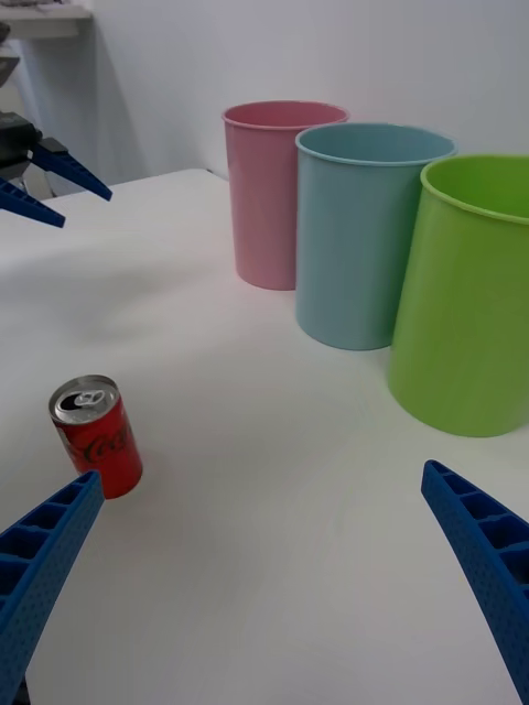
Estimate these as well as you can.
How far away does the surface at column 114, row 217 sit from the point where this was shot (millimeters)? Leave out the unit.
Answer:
845
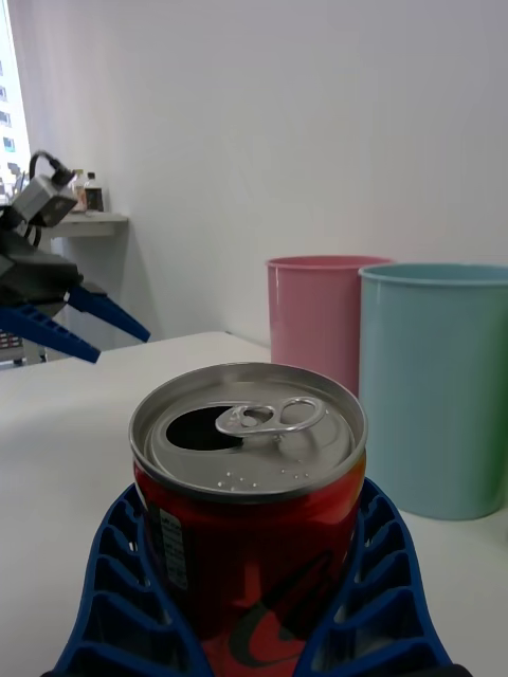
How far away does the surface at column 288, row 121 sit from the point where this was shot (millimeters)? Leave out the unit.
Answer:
769
